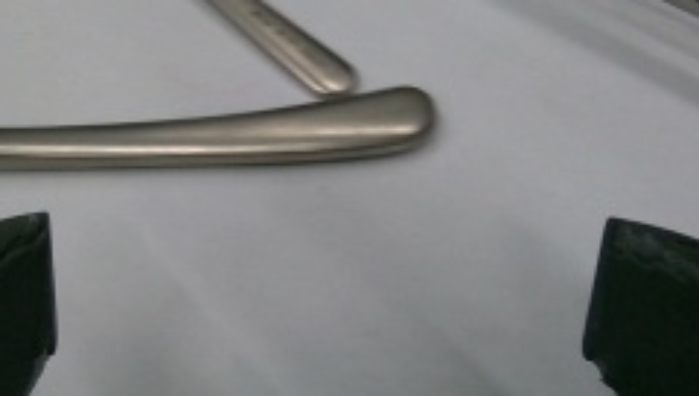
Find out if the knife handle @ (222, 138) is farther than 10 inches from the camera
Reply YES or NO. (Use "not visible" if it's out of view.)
NO
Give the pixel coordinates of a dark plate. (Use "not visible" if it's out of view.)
not visible
